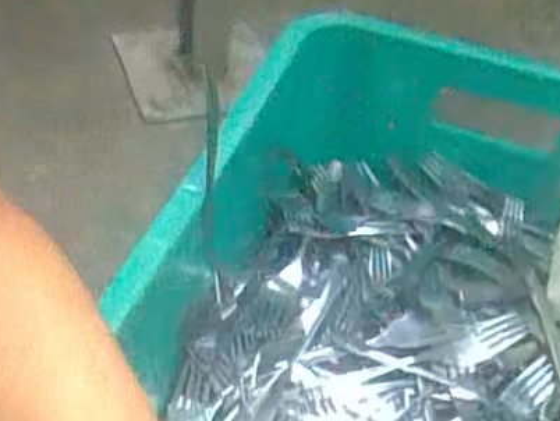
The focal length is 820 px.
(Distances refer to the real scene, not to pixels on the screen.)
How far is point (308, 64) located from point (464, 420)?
1.036ft

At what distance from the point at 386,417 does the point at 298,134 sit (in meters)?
0.28

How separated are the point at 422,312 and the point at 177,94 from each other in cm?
115.1

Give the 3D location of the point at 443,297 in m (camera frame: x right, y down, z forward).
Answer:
(0.126, 0.067, 0.640)

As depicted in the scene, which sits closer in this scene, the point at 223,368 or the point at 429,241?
the point at 223,368

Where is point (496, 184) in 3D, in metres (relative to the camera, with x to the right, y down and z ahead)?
(0.193, -0.023, 0.742)

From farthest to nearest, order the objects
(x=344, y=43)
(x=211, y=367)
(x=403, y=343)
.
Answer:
(x=344, y=43) > (x=403, y=343) > (x=211, y=367)

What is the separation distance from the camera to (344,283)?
648mm

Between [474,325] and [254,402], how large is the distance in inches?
7.39

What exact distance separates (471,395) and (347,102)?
27.1 centimetres

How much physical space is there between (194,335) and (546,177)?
0.35m

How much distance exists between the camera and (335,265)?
66.6 cm

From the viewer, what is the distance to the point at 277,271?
0.64 m

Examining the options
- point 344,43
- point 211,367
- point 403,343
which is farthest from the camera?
point 344,43

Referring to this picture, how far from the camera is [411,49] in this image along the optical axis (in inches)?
27.49

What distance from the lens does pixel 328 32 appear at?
0.69 metres

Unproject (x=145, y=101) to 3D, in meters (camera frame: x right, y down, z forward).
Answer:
(-0.279, -0.227, 1.686)

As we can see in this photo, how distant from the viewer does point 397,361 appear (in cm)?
60.2

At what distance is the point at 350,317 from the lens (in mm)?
619

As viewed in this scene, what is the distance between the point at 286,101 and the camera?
724mm

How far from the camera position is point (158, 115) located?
5.514 feet

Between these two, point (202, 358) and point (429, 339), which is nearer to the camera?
point (202, 358)

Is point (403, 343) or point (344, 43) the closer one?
point (403, 343)
